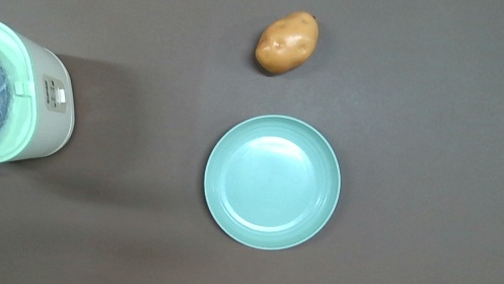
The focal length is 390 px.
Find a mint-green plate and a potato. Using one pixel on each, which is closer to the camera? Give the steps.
Mint-green plate: at (273, 170), depth ≈ 58.4 cm
Potato: at (287, 44), depth ≈ 51.9 cm
Depths: 51.9 < 58.4
Answer: potato
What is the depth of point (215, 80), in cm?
57.9
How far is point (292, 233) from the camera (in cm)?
59.0
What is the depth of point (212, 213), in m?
0.58
